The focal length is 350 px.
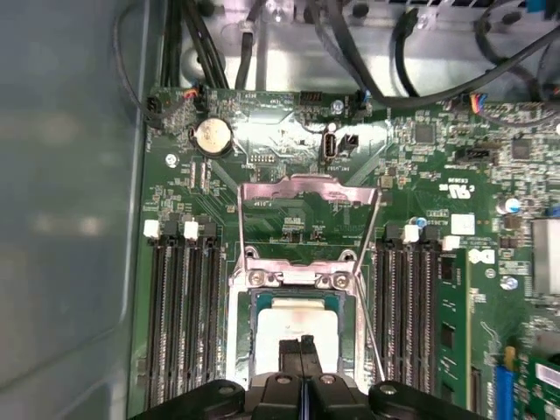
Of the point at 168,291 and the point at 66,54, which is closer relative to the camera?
the point at 66,54

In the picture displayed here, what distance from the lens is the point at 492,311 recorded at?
0.641 feet

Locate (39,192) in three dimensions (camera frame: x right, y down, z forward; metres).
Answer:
(-0.080, -0.007, 0.115)

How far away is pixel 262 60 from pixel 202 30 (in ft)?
0.14

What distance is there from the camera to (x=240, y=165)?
200 mm

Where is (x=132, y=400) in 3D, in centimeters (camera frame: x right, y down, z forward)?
(-7.9, 10.1, 18.7)

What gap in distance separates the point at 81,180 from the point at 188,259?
0.07 metres

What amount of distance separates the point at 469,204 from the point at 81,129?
0.20m

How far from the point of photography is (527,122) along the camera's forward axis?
0.675 feet

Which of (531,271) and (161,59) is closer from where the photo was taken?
(531,271)

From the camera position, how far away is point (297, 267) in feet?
0.63

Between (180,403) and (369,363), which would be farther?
(369,363)

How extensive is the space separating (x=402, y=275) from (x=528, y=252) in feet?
0.25

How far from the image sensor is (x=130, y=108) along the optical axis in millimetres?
185

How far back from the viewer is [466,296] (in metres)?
0.16

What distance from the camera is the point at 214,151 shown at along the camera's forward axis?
0.19 meters

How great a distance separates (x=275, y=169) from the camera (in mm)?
200
